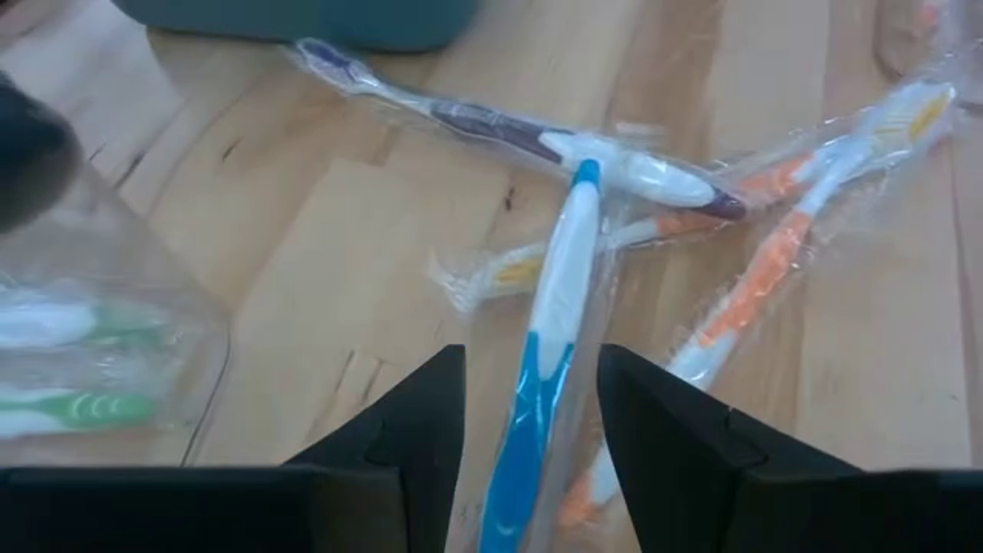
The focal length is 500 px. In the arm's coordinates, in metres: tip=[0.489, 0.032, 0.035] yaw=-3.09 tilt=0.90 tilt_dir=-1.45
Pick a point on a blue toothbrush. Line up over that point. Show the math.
Blue toothbrush: at (549, 332)
Going straight down, the gripper lands at: (541, 398)
Offset right in the image ≈ 0.002 m
Offset up in the image ≈ 0.017 m
Image right, in the arm's axes = (cos(yaw), sin(yaw)) = (cos(-3.09), sin(-3.09)) = (-0.999, -0.052)
Image up, in the arm's axes = (-sin(yaw), cos(yaw)) = (0.052, -0.999)
Move = offset right · image right + offset up · image up = 0.002 · (-0.999, -0.052) + 0.017 · (0.052, -0.999) = (-0.001, -0.017) m
Goal = tip + move = (0.489, 0.032) + (-0.001, -0.017) = (0.488, 0.015) m
Length of the move = √((-0.001)² + (-0.017)²) = 0.017 m
Already lined up (within 0.02 m)? 0.017 < 0.02, so yes
